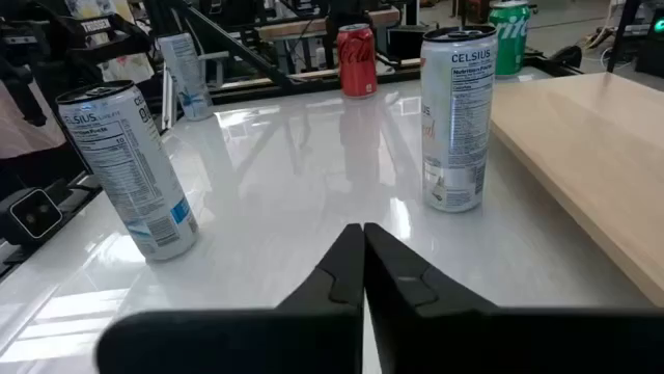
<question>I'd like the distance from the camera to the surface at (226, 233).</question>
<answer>34.3 centimetres</answer>
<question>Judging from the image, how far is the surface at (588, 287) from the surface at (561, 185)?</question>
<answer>7.7 centimetres</answer>
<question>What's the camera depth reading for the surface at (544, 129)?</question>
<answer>33.7 centimetres</answer>
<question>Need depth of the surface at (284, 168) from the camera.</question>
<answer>44.1 centimetres</answer>
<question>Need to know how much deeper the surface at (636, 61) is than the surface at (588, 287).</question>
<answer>259.9 centimetres</answer>
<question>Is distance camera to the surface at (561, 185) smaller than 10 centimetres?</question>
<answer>nope</answer>
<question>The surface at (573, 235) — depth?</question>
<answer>27.3 centimetres</answer>
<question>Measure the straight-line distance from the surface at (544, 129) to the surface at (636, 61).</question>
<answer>359.2 centimetres</answer>
